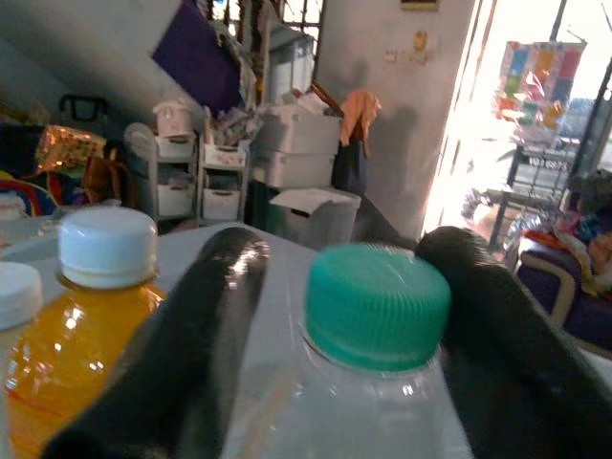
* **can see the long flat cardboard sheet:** No.
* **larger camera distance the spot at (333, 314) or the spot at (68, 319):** The spot at (68, 319).
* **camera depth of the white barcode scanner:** No white barcode scanner in view.
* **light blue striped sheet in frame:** No.
